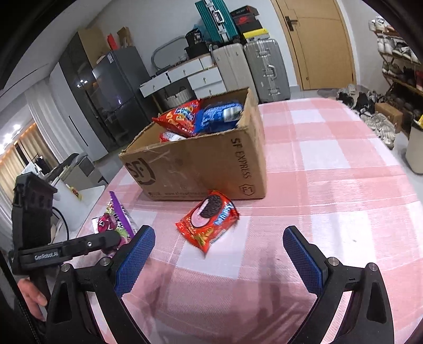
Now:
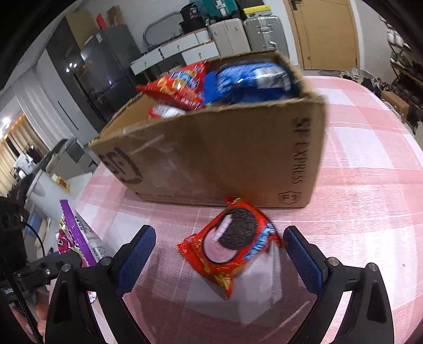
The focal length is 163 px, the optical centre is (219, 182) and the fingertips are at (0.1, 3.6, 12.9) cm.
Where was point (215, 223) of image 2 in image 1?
[199, 204]
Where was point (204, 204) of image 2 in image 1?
[195, 199]
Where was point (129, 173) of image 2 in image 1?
[147, 176]
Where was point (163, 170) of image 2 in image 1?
[168, 173]
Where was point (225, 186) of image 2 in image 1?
[206, 183]
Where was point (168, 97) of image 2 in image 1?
[173, 126]
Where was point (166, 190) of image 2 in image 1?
[170, 188]
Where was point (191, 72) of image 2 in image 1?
[189, 108]
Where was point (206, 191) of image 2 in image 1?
[196, 187]
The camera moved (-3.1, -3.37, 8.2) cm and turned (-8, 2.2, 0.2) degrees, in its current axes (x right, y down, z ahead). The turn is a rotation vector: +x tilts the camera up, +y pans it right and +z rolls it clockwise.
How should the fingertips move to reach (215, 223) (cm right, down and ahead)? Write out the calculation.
Match in image 1: (199, 204)
Lens distortion: small
Without the rotation = (199, 204) rotated by (8, -2.2, -0.2) degrees = (193, 181)
Shift in y = 181 - 223 = -42 px
Pixels from centre = 181 - 182 = -1 px
Depth = (focal length · move down - pixels from centre · move ahead) / shift = (163 · (-3.37) - (-1) · 8.2) / (-42) = (-549.31 - (-8.2)) / (-42) = -541.11 / (-42) = 12.9 cm
Right of the camera = (x - centre x) · depth / focal length = (215 - 219) · 12.9 / 163 = -0.3 cm
Down from the camera = (y - centre y) · depth / focal length = (223 - 182) · 12.9 / 163 = 3.2 cm
Offset = (right, down, depth) - fingertips = (-0.3, 3.2, 12.9) - (0.1, 3.6, 12.9) = (-0.4, -0.4, 0.0) cm
Between the fingers? yes
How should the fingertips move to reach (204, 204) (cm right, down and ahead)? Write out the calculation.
Match in image 1: (195, 199)
Lens distortion: small
Without the rotation = (195, 199) rotated by (8, -2.2, -0.2) degrees = (189, 176)
Shift in y = 176 - 204 = -28 px
Pixels from centre = 176 - 182 = -6 px
Depth = (focal length · move down - pixels from centre · move ahead) / shift = (163 · (-3.37) - (-6) · 8.2) / (-28) = (-549.31 - (-49.2)) / (-28) = -500.11 / (-28) = 17.9 cm
Right of the camera = (x - centre x) · depth / focal length = (204 - 219) · 17.9 / 163 = -1.6 cm
Down from the camera = (y - centre y) · depth / focal length = (204 - 182) · 17.9 / 163 = 2.4 cm
Offset = (right, down, depth) - fingertips = (-1.6, 2.4, 17.9) - (0.1, 3.6, 12.9) = (-1.7, -1.2, 5.0) cm
Between the fingers? no
